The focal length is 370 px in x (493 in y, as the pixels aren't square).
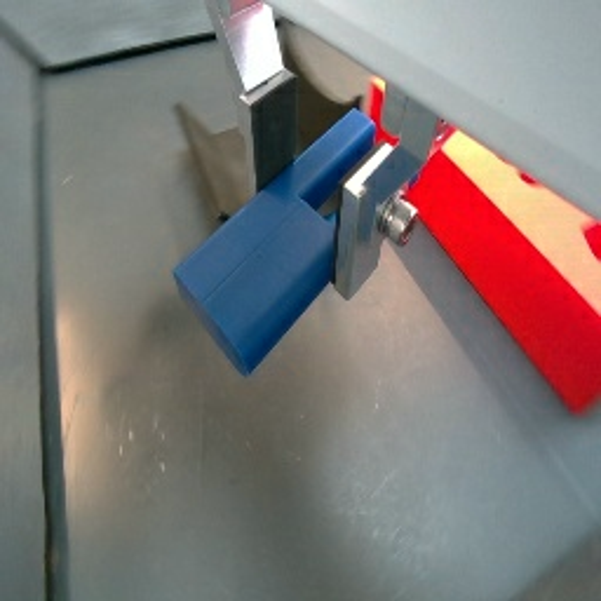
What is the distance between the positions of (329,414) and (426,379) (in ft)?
0.204

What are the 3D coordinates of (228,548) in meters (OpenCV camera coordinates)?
(-0.031, 0.089, 0.175)

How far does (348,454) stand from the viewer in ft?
0.650

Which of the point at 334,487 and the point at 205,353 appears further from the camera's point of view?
the point at 205,353

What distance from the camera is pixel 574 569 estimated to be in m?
0.164

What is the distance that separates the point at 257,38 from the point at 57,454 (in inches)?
7.36

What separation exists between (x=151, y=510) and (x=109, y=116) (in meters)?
0.307

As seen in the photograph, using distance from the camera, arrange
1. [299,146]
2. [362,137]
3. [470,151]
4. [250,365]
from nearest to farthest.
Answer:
[250,365]
[362,137]
[470,151]
[299,146]

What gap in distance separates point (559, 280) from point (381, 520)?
0.451 ft

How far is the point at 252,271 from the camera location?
0.447 feet

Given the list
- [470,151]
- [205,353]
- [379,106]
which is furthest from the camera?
[379,106]

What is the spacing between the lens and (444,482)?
0.191m

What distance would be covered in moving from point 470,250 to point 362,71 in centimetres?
24.4

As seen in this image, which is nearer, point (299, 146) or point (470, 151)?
point (470, 151)

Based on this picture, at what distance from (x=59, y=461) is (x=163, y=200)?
0.167 m

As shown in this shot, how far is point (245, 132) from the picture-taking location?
0.144m

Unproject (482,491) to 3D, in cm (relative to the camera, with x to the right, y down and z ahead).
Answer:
(9.8, 7.5, 18.9)

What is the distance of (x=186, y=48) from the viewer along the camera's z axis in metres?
0.442

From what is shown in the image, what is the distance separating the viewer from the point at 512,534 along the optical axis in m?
0.179

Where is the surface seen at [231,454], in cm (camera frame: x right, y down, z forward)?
(-3.4, 6.2, 19.8)

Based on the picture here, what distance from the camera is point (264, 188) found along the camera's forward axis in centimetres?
15.6

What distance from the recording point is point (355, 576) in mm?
169

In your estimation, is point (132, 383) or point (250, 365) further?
point (132, 383)
